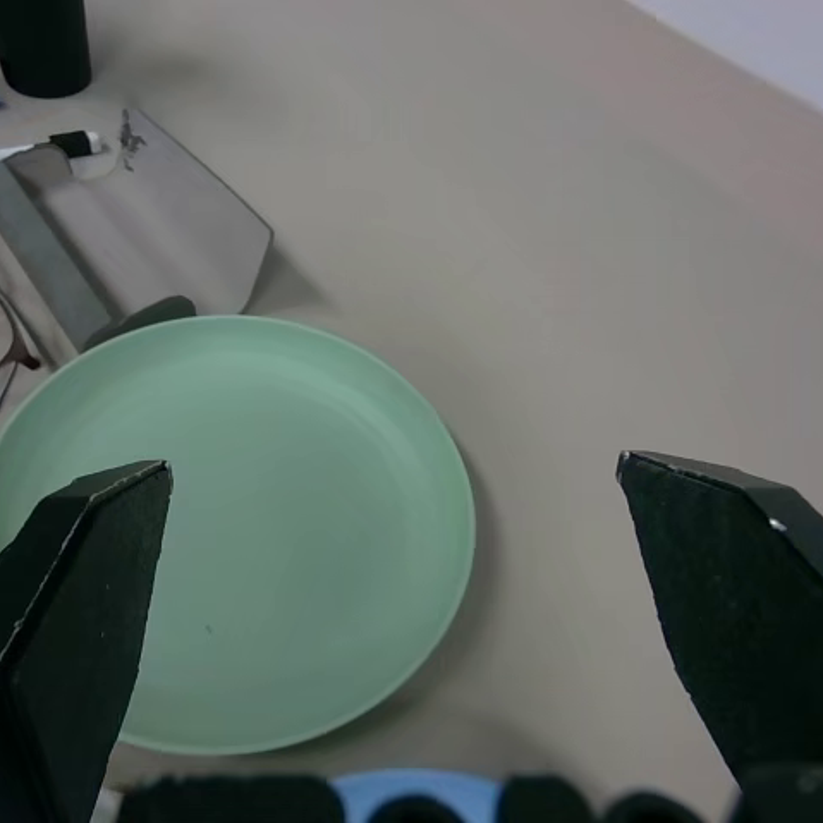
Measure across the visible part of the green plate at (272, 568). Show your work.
True span ≈ 17.4 cm
Endpoints: (81, 355), (386, 695)
Apparent span = √((386 − 81)² + (695 − 355)²) = 457 px
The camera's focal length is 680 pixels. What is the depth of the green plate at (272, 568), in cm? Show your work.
Distance = focal length × true span ÷ apparent span = 680 × 17.4 ÷ 457 = 25.9 cm
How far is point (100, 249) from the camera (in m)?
0.346
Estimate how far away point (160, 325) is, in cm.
29.0
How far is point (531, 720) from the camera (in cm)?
22.5
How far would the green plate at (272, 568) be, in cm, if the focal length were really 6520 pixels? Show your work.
Distance = focal length × true span ÷ apparent span = 6520 × 17.4 ÷ 457 = 248.2 cm
